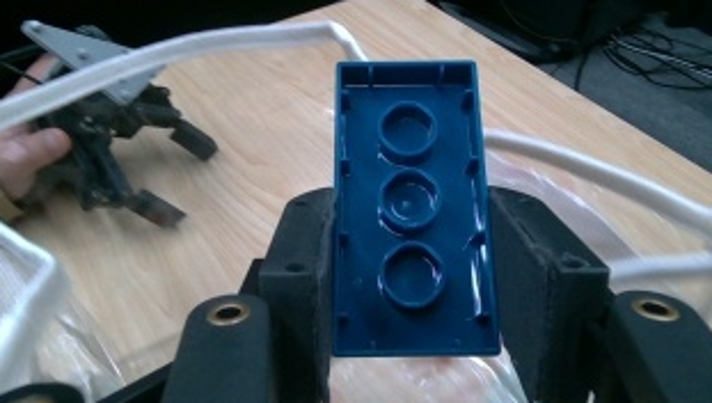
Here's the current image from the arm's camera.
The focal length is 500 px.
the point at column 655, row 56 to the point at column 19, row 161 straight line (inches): 78
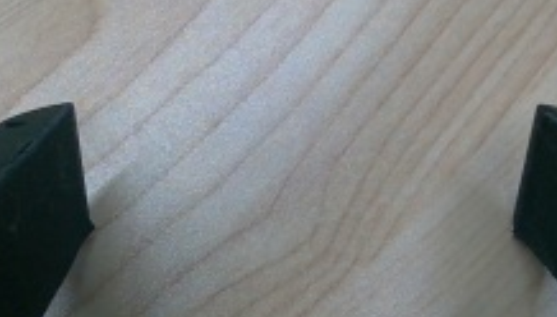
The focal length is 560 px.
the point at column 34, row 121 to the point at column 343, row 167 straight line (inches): 2
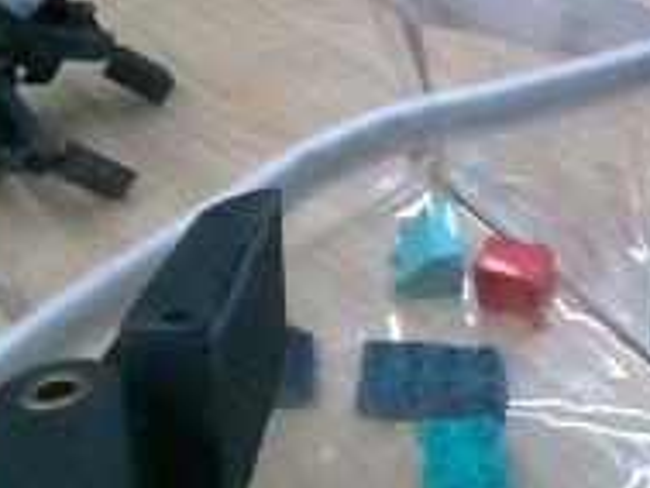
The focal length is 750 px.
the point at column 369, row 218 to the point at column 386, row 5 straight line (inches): 6
